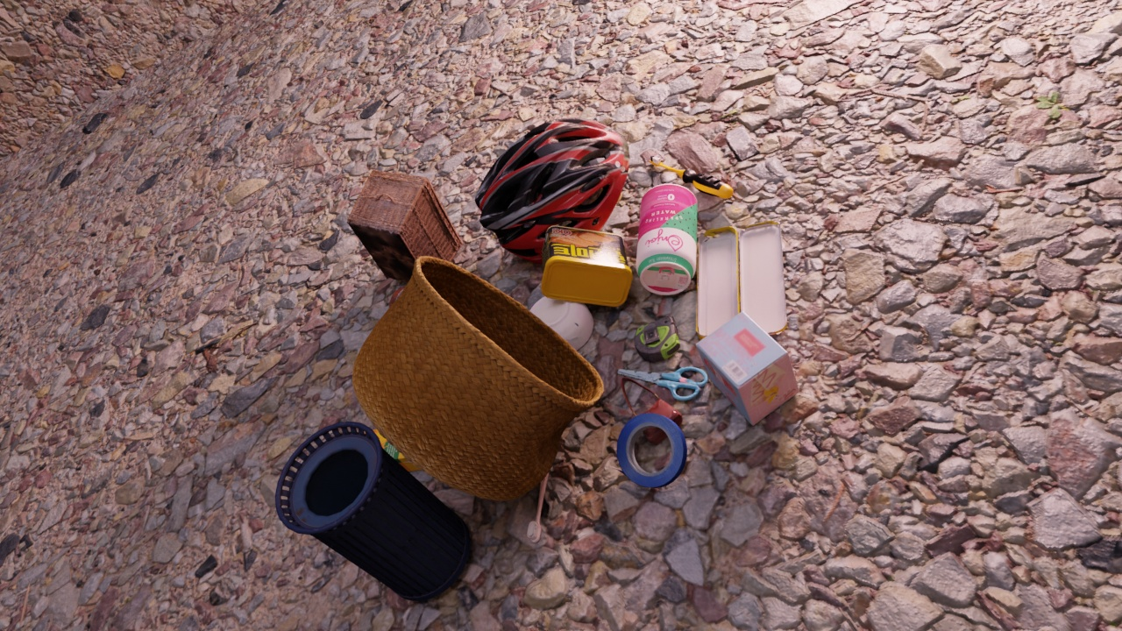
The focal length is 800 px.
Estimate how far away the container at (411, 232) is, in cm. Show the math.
Endpoints: (371, 172), (451, 260)
Actual size ≈ 20.6 cm
Apparent size = sqrt((451 - 371)^2 + (260 - 172)^2) = 119 px
Distance from the camera = focal length * actual size / apparent size = 800 * 20.6 / 119 = 138.5 cm
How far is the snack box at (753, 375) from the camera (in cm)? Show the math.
Endpoints: (720, 326), (779, 406)
Actual size ≈ 12.8 cm
Apparent size = sqrt((779 - 720)^2 + (406 - 326)^2) = 99 px
Distance from the camera = focal length * actual size / apparent size = 800 * 12.8 / 99 = 103.4 cm
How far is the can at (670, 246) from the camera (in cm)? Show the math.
Endpoints: (665, 183), (664, 296)
Actual size ≈ 17.1 cm
Apparent size = sqrt((665 - 664)^2 + (296 - 183)^2) = 113 px
Distance from the camera = focal length * actual size / apparent size = 800 * 17.1 / 113 = 121.1 cm
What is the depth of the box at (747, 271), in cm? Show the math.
Endpoints: (769, 221), (769, 333)
Actual size ≈ 16.3 cm
Apparent size = 333 - 221 = 112 px
Distance from the camera = focal length * actual size / apparent size = 800 * 16.3 / 112 = 116.4 cm
